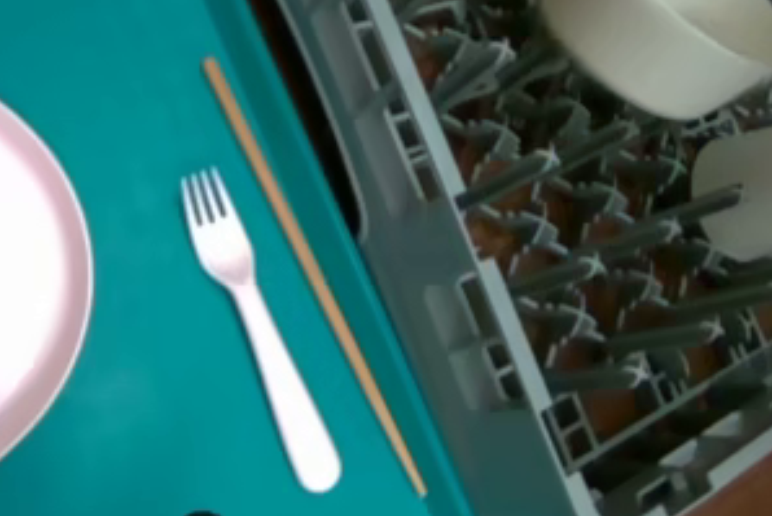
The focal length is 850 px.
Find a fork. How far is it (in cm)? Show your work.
Position in the image: (213, 216)
Edges: (192, 175), (324, 491)
Size in the image = sqrt((324 - 192)^2 + (491 - 175)^2) = 342 px
Actual size: about 16.1 cm
Depth = focal length * actual size / size in the image = 850 * 16.1 / 342 = 40.0 cm
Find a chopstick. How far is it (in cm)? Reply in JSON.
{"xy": [213, 68], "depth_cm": 41.5}
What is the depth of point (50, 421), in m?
0.359
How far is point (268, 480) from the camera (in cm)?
39.2
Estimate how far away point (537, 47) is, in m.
0.469
